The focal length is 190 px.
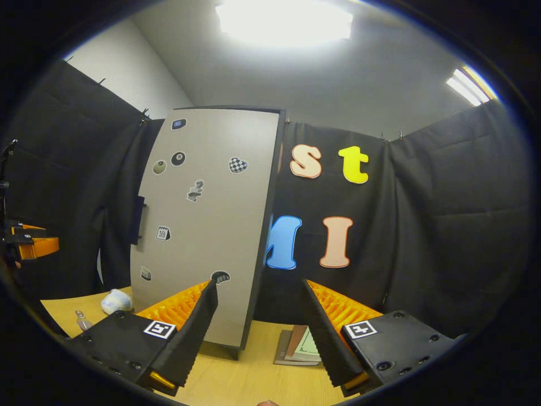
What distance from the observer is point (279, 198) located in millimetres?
920

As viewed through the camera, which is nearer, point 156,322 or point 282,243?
point 156,322

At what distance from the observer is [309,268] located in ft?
2.69

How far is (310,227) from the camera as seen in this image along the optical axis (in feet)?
2.87

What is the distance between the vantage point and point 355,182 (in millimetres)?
926

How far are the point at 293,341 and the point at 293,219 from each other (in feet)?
2.06

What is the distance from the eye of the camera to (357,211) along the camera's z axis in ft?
2.87

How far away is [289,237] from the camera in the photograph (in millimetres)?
857

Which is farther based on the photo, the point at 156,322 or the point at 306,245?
the point at 306,245

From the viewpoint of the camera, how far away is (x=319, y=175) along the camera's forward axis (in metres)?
0.95

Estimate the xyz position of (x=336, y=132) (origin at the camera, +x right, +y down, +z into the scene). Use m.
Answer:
(0.438, -0.524, 1.053)

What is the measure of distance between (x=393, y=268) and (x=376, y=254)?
0.12 metres

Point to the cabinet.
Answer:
(208, 225)

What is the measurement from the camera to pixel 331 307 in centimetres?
9.5

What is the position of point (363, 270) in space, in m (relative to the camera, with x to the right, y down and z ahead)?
(0.470, 0.376, 0.759)

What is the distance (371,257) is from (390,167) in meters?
0.61

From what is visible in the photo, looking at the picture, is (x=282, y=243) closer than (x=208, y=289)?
No

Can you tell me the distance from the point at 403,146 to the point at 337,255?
2.731 feet
